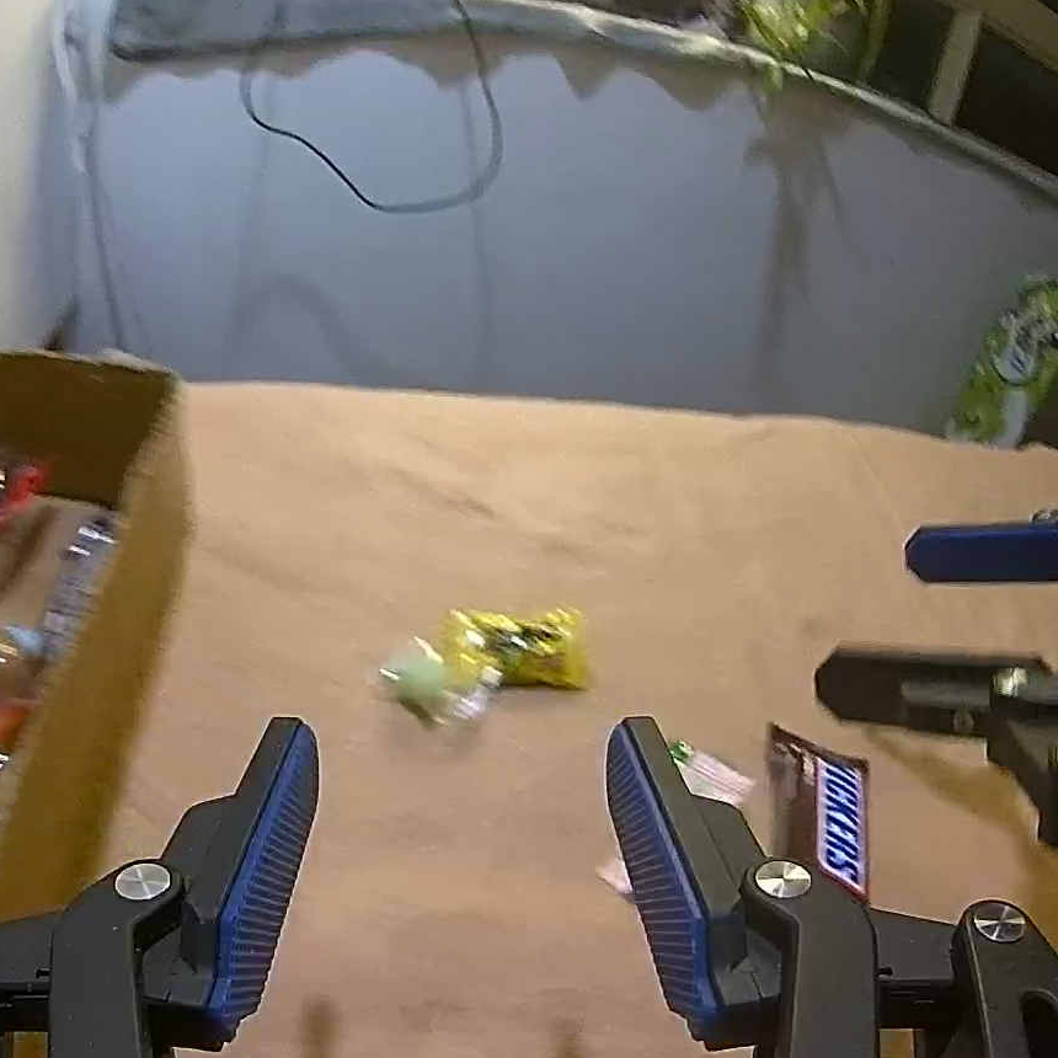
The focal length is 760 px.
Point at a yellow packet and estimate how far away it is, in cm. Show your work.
Position in the image: (541, 647)
Endpoints: (443, 648), (582, 648)
Size in pixels = 582 - 443 = 139 px
Physical size ≈ 4.7 cm
Depth = focal length · physical size / size in pixels = 760 · 4.7 / 139 = 25.7 cm
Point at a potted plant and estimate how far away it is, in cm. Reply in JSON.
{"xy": [816, 9], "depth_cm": 53.3}
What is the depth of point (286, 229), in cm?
68.2
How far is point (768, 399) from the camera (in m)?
0.883
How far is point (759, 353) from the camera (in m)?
0.836
